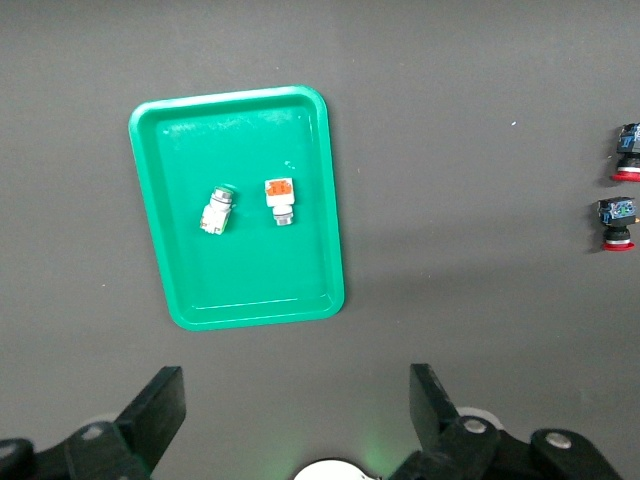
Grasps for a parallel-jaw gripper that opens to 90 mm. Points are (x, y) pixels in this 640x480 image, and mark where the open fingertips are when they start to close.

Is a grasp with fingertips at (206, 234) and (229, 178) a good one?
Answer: Yes

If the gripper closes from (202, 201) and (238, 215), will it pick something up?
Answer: Yes

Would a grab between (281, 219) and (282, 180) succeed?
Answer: No

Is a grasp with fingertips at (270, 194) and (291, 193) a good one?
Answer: No

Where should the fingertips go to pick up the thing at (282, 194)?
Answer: [[262, 201], [301, 199]]

